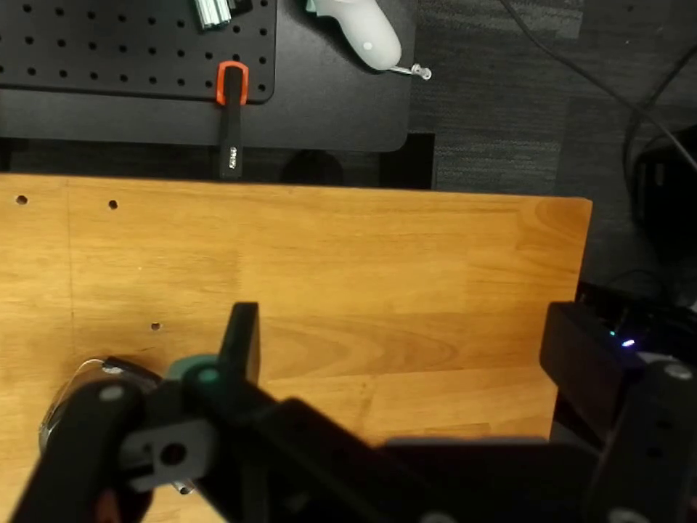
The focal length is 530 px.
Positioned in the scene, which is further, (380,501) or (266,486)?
(266,486)

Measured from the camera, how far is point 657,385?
0.115 m

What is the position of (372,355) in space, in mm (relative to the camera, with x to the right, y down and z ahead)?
(27, 109, 618)

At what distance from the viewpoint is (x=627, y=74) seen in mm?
1468

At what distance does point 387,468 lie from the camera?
7.9cm

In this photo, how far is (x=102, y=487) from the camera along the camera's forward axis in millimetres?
80

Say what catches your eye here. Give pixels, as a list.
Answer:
- kettle (91,374)

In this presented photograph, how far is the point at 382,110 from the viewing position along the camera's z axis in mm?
559

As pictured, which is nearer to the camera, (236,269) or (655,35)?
(236,269)

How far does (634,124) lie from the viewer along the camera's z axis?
1508 millimetres

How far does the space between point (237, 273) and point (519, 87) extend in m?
1.094

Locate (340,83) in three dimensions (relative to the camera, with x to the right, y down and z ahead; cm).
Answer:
(-0.9, -18.0, 53.8)

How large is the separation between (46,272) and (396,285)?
36.3 centimetres

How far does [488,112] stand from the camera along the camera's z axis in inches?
54.03

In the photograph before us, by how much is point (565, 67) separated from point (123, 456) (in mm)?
1543

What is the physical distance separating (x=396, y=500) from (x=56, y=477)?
0.175ft

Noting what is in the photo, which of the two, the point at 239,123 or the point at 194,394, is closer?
the point at 194,394

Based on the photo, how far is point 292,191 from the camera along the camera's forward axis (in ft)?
1.794
